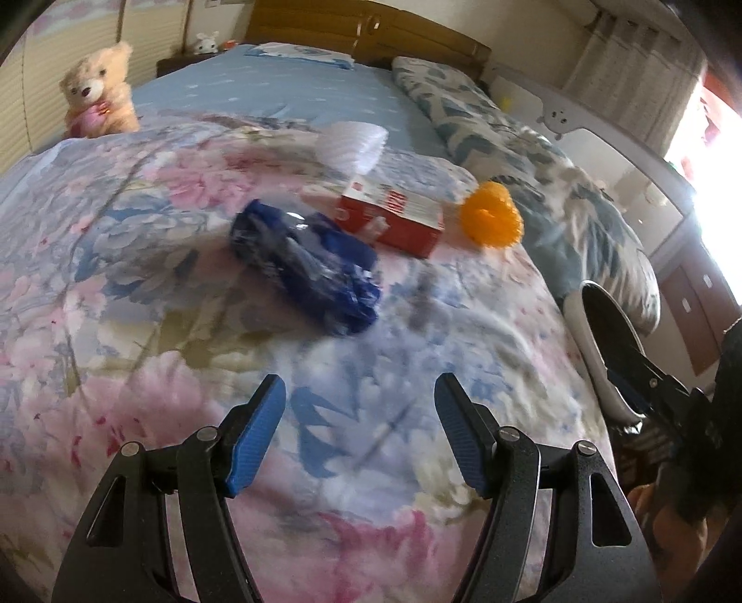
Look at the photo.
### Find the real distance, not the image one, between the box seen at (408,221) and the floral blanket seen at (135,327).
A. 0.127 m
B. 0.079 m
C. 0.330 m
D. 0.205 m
D

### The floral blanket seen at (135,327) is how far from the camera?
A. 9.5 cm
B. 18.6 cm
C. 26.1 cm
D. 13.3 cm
D

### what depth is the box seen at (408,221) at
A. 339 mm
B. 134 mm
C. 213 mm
C

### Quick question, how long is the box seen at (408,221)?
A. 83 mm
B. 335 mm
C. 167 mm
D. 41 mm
A

